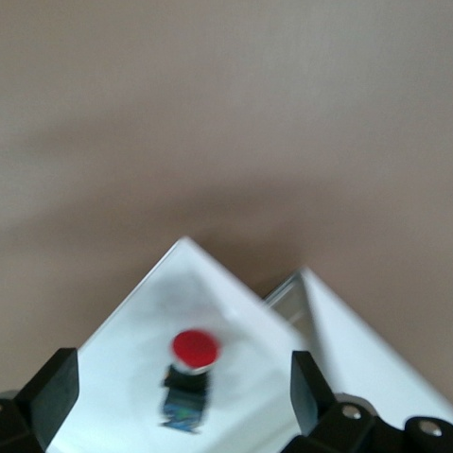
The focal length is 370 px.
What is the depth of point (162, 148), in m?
0.410
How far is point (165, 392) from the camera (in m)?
0.317
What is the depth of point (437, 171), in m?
0.381
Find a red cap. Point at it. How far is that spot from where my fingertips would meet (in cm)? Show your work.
Where the fingertips would meet: at (188, 360), depth ~ 16.4 cm
Red cap: at (196, 348), depth ~ 29.2 cm
Ahead = object depth - fingertip depth = 29.2 - 16.4 = 12.8 cm
Right of the fingertips ~ -0.2 cm
Down from the fingertips ~ 3.7 cm
Distance = sqrt(ahead**2 + right**2 + down**2) = sqrt(12.8**2 + (-0.2)**2 + 3.7**2) = 13.3 cm
